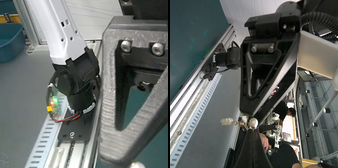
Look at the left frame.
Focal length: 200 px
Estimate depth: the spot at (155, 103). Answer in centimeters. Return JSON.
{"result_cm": 10.5}
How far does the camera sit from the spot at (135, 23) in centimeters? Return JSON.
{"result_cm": 13.4}
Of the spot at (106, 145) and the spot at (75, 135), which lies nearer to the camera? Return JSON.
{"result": "spot at (106, 145)"}
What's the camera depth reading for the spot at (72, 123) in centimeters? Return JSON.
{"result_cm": 48.3}
